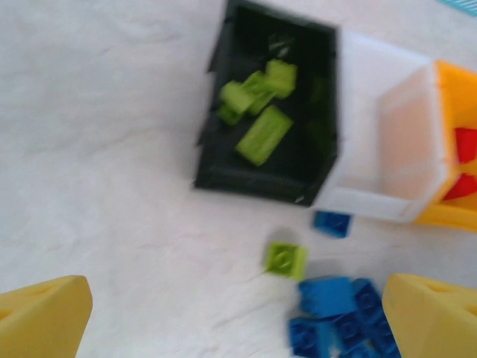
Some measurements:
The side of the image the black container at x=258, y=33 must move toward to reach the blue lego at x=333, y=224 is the right.
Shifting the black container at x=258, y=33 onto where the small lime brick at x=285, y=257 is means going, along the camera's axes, 0.9 inches to the right, 8.9 inches down and 0.9 inches back.
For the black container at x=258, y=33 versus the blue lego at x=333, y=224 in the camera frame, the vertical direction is up.
